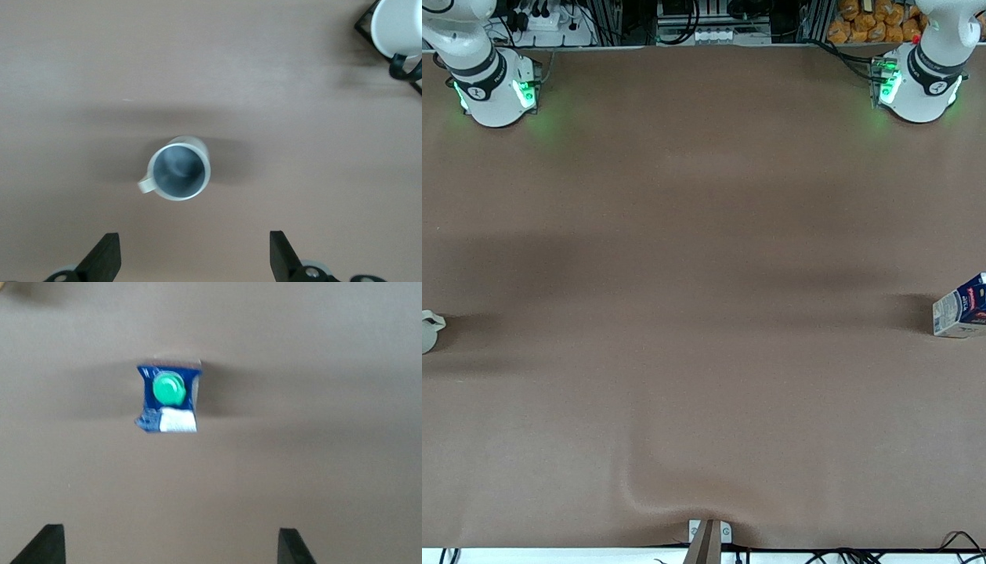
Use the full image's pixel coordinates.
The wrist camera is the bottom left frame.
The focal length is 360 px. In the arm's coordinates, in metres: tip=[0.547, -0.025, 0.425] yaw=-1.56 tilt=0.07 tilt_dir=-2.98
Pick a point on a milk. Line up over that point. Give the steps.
Milk: at (168, 397)
Where the gripper would land: (185, 408)
Gap right in the picture ≈ -0.014 m
Gap up in the picture ≈ 0.043 m
Picture right, in the arm's axes = (cos(yaw), sin(yaw)) = (cos(-1.56), sin(-1.56)) = (0.011, -1.000)
Picture up, in the arm's axes = (-sin(yaw), cos(yaw)) = (1.000, 0.011)
Move = gap right * picture right + gap up * picture up = -0.014 * (0.011, -1.000) + 0.043 * (1.000, 0.011) = (0.043, 0.014) m
Target = tip + move = (0.547, -0.025) + (0.043, 0.014) = (0.590, -0.011) m
Length of the move = sqrt(0.043^2 + 0.014^2) = 0.045 m
Already lined up (within 0.02 m)? 0.045 >= 0.02, so no
